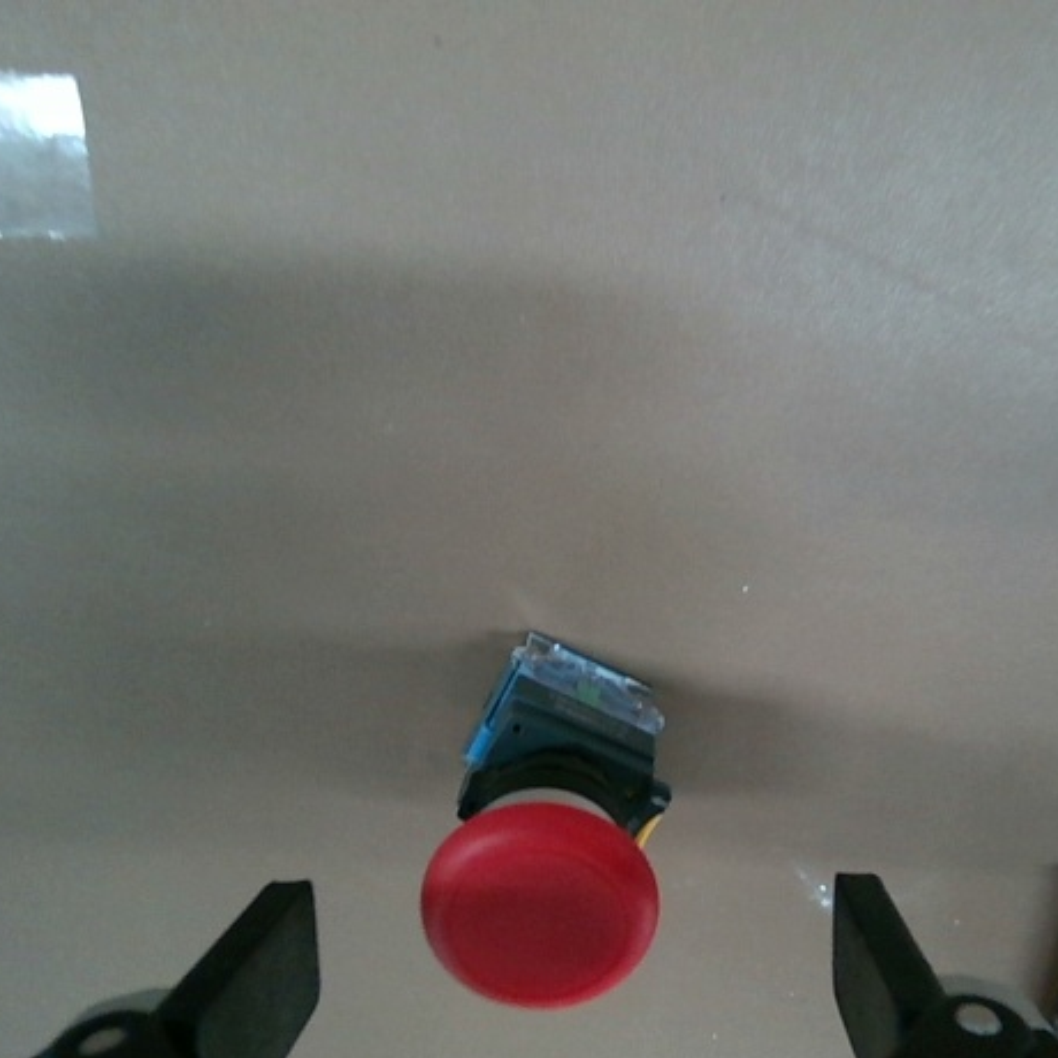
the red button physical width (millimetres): 38
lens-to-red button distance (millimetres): 139
